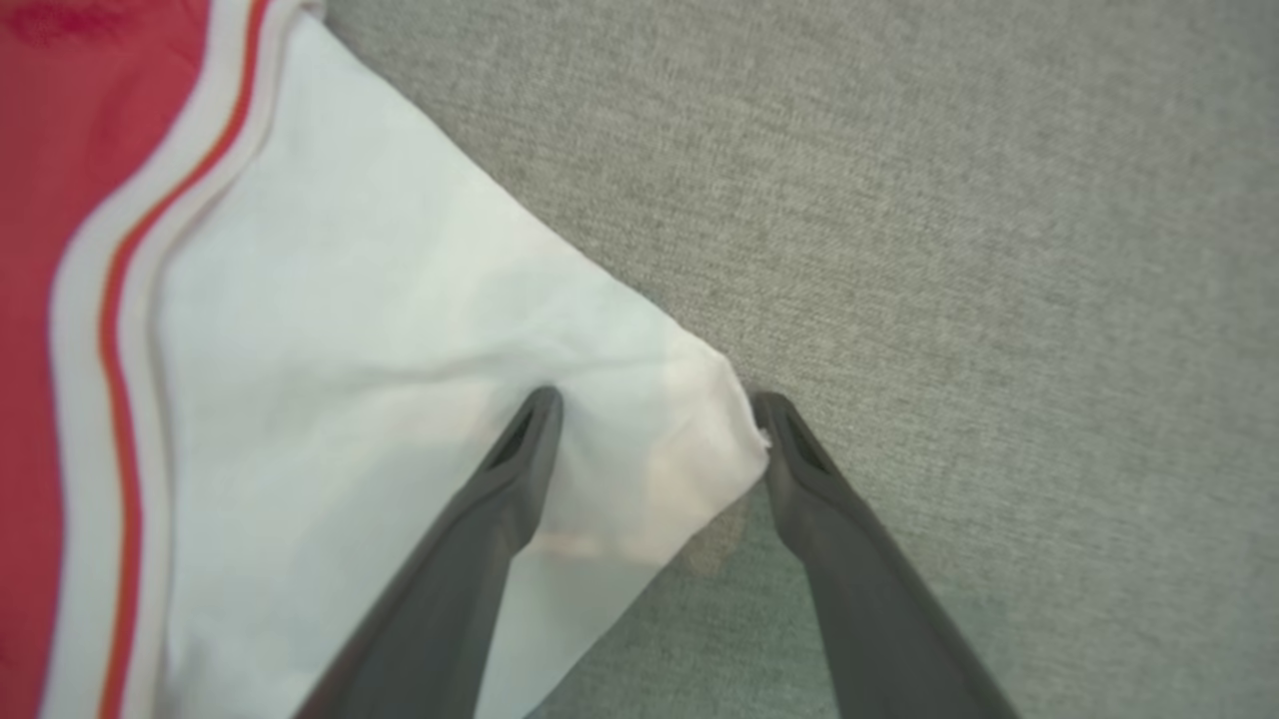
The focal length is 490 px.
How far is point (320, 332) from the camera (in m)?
0.089
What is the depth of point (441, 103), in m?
0.091
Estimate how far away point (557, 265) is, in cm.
9.2
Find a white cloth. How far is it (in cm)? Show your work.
Location: (380, 301)
Endpoints: (163, 688), (545, 227)
Size in pixels = √((545 − 163)² + (688 − 227)²) = 599 px
True size ≈ 11.9 cm
Distance from the camera = focal length × true size ÷ size in pixels = 490 × 11.9 ÷ 599 = 9.7 cm
